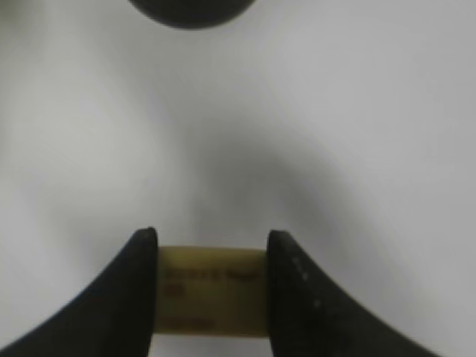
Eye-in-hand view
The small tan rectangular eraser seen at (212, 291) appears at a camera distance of 4.3 inches.
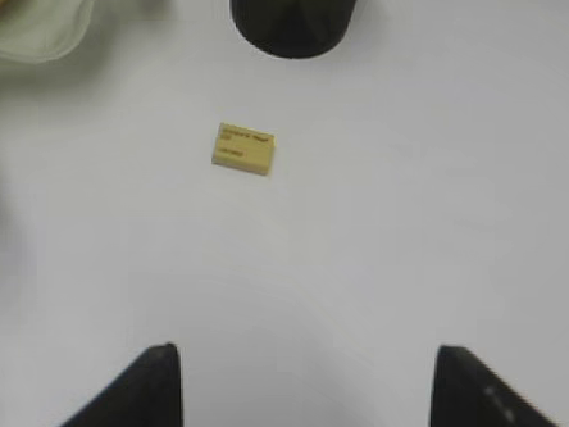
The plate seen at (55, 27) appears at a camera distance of 13.3 inches.
